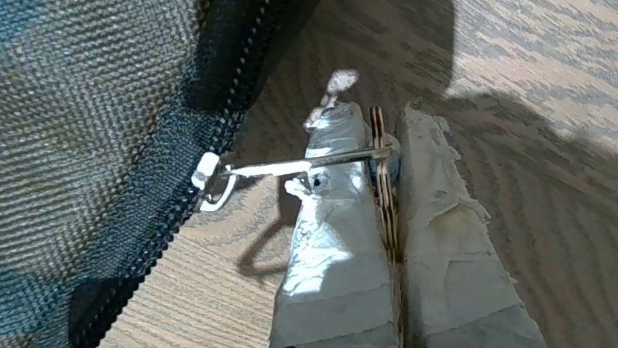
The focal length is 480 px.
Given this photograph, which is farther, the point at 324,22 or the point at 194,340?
the point at 194,340

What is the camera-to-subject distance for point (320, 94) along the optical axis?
0.803 ft

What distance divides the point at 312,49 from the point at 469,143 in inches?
3.87

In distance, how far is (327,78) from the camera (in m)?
0.242

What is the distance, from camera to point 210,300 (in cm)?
28.6

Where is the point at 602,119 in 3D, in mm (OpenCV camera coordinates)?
(163, -30, 255)

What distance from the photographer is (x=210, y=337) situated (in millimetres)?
295

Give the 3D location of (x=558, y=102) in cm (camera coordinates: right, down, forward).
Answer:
(13.7, -3.9, 25.3)

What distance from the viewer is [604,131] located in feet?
0.844

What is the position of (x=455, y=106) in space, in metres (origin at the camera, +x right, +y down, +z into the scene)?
(0.077, -0.036, 0.248)

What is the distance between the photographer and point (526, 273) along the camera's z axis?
279 mm

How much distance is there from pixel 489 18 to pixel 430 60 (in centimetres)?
3.7

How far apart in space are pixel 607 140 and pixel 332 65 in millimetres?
162

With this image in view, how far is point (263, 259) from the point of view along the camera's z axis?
0.278m

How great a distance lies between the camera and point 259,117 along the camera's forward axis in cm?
24.8

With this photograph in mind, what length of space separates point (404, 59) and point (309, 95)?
0.052 m

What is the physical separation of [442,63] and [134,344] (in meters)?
0.240

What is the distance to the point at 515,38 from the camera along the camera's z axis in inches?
9.52

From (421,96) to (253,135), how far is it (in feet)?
0.293
